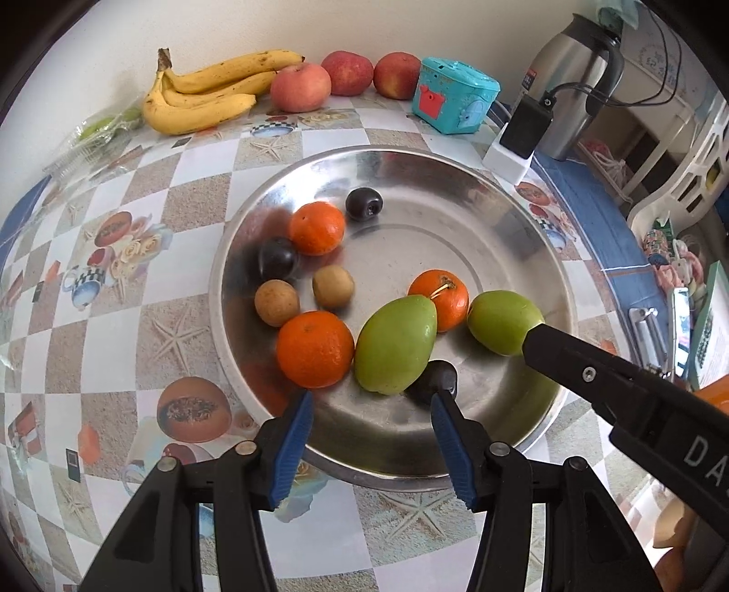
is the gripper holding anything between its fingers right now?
No, the fingers are open with nothing gripped between them.
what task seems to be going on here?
Picking or sorting fruit in a metal bowl
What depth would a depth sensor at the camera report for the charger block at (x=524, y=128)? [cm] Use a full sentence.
The distance between the lens and the charger block at (x=524, y=128) is 20.5 centimetres.
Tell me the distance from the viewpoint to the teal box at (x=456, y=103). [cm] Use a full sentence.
The teal box at (x=456, y=103) is at a depth of 23.1 centimetres.
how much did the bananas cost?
Can't tell the price of the bananas from a photo.
